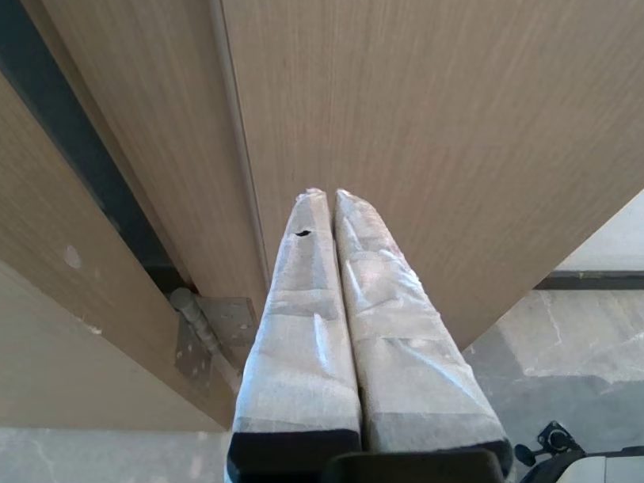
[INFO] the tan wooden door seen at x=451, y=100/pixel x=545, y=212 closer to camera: the tan wooden door seen at x=451, y=100
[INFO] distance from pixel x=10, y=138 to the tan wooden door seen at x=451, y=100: 16 centimeters
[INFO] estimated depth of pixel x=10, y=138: 18 centimeters
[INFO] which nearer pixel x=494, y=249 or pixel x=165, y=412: pixel x=494, y=249
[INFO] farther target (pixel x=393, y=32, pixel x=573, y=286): pixel x=573, y=286
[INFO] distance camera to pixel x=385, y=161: 23 centimeters
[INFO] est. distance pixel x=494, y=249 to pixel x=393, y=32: 18 centimeters
